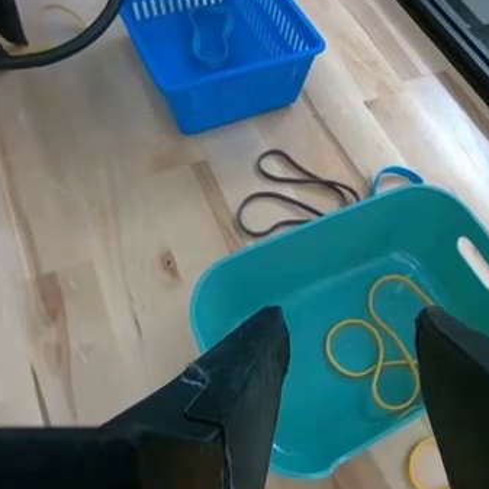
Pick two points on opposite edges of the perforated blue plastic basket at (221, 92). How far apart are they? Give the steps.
Real span ~ 10.5 cm
Opposite edges: (144, 62), (311, 62)
Apparent span = 311 - 144 = 167 px
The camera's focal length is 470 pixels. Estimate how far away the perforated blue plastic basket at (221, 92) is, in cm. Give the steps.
Depth = focal length * real span / apparent span = 470 * 10.5 / 167 = 29.6 cm
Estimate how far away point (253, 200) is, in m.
0.310
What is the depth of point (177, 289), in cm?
27.4
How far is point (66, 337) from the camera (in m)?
0.253
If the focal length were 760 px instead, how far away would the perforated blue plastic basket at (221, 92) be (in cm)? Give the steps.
Depth = focal length * real span / apparent span = 760 * 10.5 / 167 = 47.8 cm
